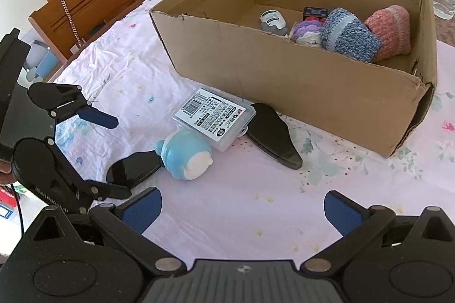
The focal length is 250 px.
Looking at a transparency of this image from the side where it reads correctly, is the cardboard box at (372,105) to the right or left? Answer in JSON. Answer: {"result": "right"}
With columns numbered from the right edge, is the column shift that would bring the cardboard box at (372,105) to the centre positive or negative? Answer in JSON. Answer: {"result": "positive"}
